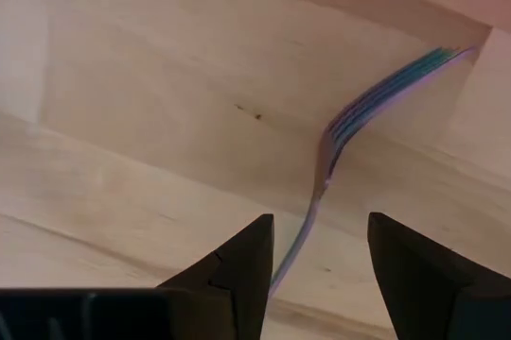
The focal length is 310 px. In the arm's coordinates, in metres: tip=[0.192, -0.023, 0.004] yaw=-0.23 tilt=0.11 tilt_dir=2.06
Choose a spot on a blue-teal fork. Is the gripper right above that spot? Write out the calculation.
Blue-teal fork: pixel (325, 170)
Spot straight below the gripper: (325, 206)
Gap right in the picture ≈ 0.000 m
Gap up in the picture ≈ 0.016 m
Picture right, in the arm's axes = (cos(yaw), sin(yaw)) = (cos(-0.23), sin(-0.23)) = (0.974, -0.228)
Picture up, in the arm's axes = (-sin(yaw), cos(yaw)) = (0.228, 0.974)
Move = gap right × picture right + gap up × picture up = 0.000 × (0.974, -0.228) + 0.016 × (0.228, 0.974) = (0.004, 0.016) m
New position = tip + move = (0.192, -0.023) + (0.004, 0.016) = (0.196, -0.007) m
Length of the move = √(0.004² + 0.016²) = 0.016 m
Lined up (within 0.02 m)? 0.016 < 0.02, so yes
